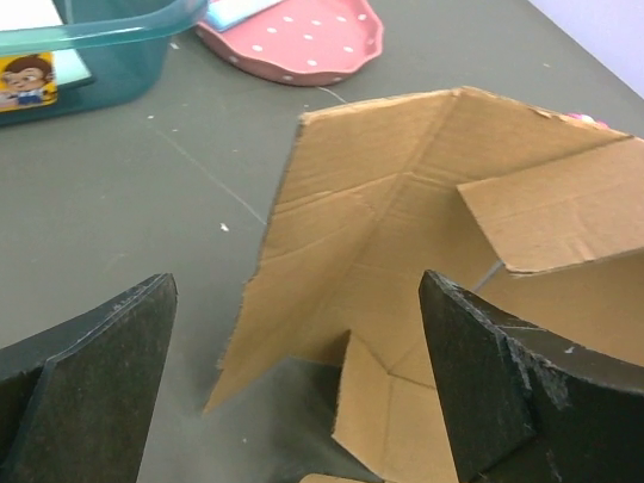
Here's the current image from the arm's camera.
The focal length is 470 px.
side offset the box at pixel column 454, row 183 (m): 0.055 right
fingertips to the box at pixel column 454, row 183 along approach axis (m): 0.034
